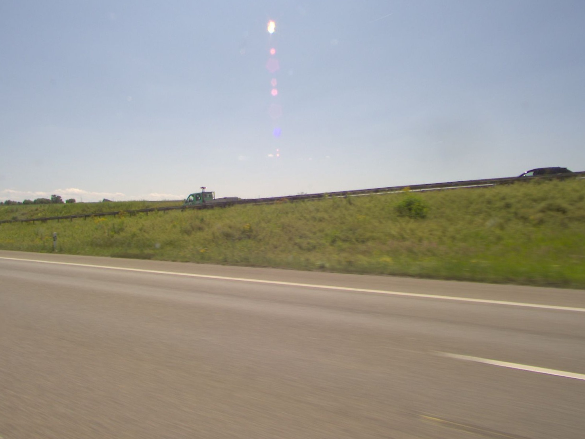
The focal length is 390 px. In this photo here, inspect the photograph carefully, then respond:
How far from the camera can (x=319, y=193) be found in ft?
89.8

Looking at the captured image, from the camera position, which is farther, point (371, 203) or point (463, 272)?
point (371, 203)

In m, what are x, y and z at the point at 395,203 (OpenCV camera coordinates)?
(5.76, -0.84, 22.15)

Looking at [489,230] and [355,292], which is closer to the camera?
[355,292]

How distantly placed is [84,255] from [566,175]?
25.5 m

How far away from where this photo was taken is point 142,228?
94.5 feet

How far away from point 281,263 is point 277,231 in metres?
8.06

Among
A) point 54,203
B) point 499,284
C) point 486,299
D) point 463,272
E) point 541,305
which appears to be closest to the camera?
point 541,305

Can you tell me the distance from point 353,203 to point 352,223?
3.26 meters

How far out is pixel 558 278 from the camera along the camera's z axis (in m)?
10.2

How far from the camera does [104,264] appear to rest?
48.0 feet

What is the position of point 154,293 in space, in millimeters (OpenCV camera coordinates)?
(-3077, 1581, 8524)

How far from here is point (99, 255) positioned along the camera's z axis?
61.0 feet

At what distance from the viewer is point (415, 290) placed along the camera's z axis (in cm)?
923

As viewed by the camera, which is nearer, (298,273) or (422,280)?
(422,280)

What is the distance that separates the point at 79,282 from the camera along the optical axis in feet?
32.6

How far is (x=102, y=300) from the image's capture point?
7.63 meters

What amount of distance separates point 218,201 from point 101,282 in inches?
1062

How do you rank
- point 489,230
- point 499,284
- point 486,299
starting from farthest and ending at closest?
point 489,230 → point 499,284 → point 486,299

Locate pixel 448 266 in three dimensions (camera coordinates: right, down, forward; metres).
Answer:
(4.59, 1.34, 11.68)

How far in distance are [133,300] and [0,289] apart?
3.77 meters

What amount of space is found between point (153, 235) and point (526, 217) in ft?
73.3

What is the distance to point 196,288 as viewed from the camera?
360 inches
